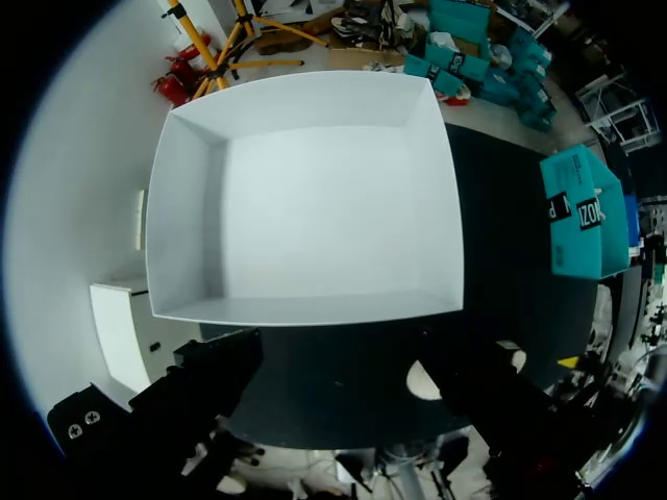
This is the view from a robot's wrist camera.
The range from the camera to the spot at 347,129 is 341 mm.
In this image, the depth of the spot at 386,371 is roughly 347 mm.
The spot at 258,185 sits 342 mm from the camera.
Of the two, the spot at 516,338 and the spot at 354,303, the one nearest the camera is the spot at 354,303.
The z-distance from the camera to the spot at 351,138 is 342 mm.
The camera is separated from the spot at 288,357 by 347 mm.
